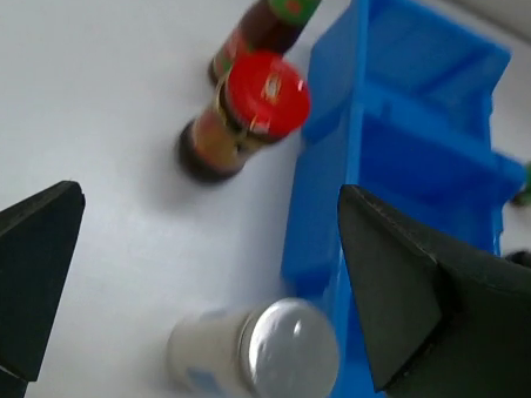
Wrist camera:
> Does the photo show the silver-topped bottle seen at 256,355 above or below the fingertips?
below
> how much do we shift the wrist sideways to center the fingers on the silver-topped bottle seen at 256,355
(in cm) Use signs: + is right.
2.3
